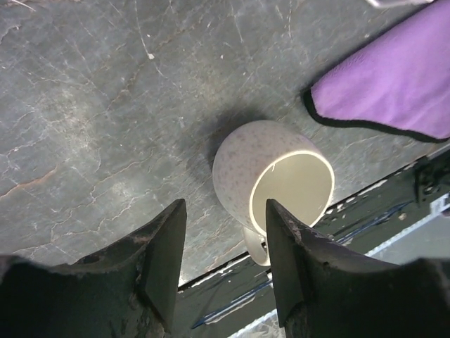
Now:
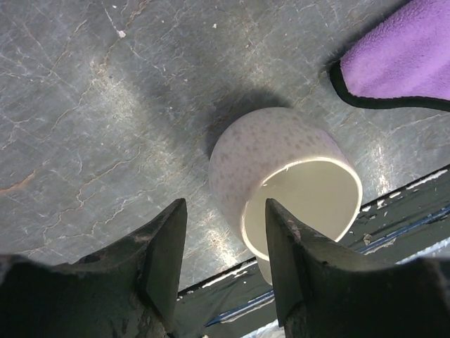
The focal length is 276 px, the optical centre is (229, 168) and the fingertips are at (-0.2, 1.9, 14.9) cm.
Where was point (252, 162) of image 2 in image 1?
[258, 154]
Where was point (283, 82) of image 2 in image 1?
[269, 102]
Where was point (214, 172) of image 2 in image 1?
[222, 167]
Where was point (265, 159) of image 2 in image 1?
[268, 152]
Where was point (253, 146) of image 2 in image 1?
[257, 144]
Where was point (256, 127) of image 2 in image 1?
[256, 131]
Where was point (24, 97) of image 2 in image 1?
[61, 100]
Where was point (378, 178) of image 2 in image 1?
[338, 185]
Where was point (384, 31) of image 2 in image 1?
[340, 70]
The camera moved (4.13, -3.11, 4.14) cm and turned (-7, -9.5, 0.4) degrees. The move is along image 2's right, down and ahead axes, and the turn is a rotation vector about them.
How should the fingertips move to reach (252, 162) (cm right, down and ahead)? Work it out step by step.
Same point in image 1: (258, 154)
Lens distortion: small
Without the rotation = (258, 154) rotated by (7, 9.5, -0.4) degrees = (306, 118)
Disparity in x = 306 - 252 = 54 px
Pixels from centre = 306 - 229 = 77 px
Depth = (focal length * move right - pixels from centre * move ahead) / disparity = (276 * 4.13 - 77 * 4.14) / 54 = (1139.88 - 318.78) / 54 = 821.1 / 54 = 15.2 cm
Right of the camera = (x - centre x) * depth / focal length = (252 - 229) * 15.2 / 276 = 1.3 cm
Down from the camera = (y - centre y) * depth / focal length = (162 - 168) * 15.2 / 276 = -0.3 cm
From the fingertips = (right, down, depth) - fingertips = (1.3, -0.3, 15.2) - (-0.2, 1.9, 14.9) = (1.5, -2.2, 0.3) cm
If I closed now, would that point be between the fingertips? no
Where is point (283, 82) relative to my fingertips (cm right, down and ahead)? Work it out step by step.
Same point in image 1: (269, 102)
Lens distortion: small
Without the rotation = (269, 102) rotated by (7, 9.5, -0.4) degrees = (319, 61)
Disparity in x = 319 - 283 = 36 px
Pixels from centre = 319 - 229 = 90 px
Depth = (focal length * move right - pixels from centre * move ahead) / disparity = (276 * 4.13 - 90 * 4.14) / 36 = (1139.88 - 372.6) / 36 = 767.28 / 36 = 21.3 cm
Right of the camera = (x - centre x) * depth / focal length = (283 - 229) * 21.3 / 276 = 4.2 cm
Down from the camera = (y - centre y) * depth / focal length = (82 - 168) * 21.3 / 276 = -6.6 cm
From the fingertips = (right, down, depth) - fingertips = (4.2, -6.6, 21.3) - (-0.2, 1.9, 14.9) = (4.4, -8.5, 6.4) cm
If I closed now, would that point be between the fingertips? no
